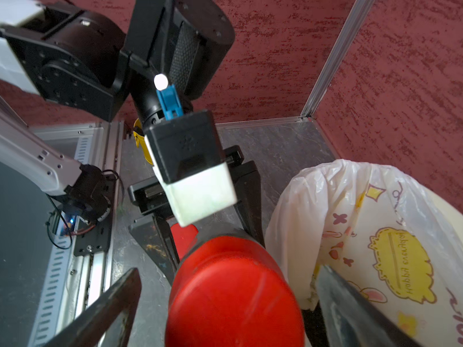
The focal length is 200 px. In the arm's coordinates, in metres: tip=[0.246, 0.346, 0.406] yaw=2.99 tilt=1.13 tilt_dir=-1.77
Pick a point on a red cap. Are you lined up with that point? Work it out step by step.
Red cap: at (242, 281)
Where the gripper would land, going straight down: (227, 281)
Offset right in the picture ~ 0.005 m
Offset up in the picture ~ -0.003 m
Picture right, in the arm's axes = (cos(yaw), sin(yaw)) = (cos(2.99), sin(2.99)) = (-0.989, 0.151)
Picture up, in the arm's axes = (-sin(yaw), cos(yaw)) = (-0.151, -0.989)
Move = offset right * picture right + offset up * picture up = 0.005 * (-0.989, 0.151) + (-0.003) * (-0.151, -0.989) = (-0.004, 0.004) m
New position = tip + move = (0.246, 0.346) + (-0.004, 0.004) = (0.242, 0.350) m
Distance to move = sqrt((-0.004)**2 + 0.004**2) = 0.006 m
Lined up (within 0.02 m)? 0.006 < 0.02, so yes
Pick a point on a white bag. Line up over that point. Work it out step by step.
White bag: at (352, 211)
Where the gripper would land, going straight down: (227, 281)
Offset right in the picture ~ 0.199 m
Offset up in the picture ~ 0.114 m
Picture right, in the arm's axes = (cos(yaw), sin(yaw)) = (cos(2.99), sin(2.99)) = (-0.989, 0.151)
Picture up, in the arm's axes = (-sin(yaw), cos(yaw)) = (-0.151, -0.989)
Move = offset right * picture right + offset up * picture up = 0.199 * (-0.989, 0.151) + 0.114 * (-0.151, -0.989) = (-0.214, -0.083) m
New position = tip + move = (0.246, 0.346) + (-0.214, -0.083) = (0.032, 0.263) m
Distance to move = sqrt((-0.214)**2 + (-0.083)**2) = 0.230 m
Already lined up (within 0.02 m)? 0.230 >= 0.02, so no
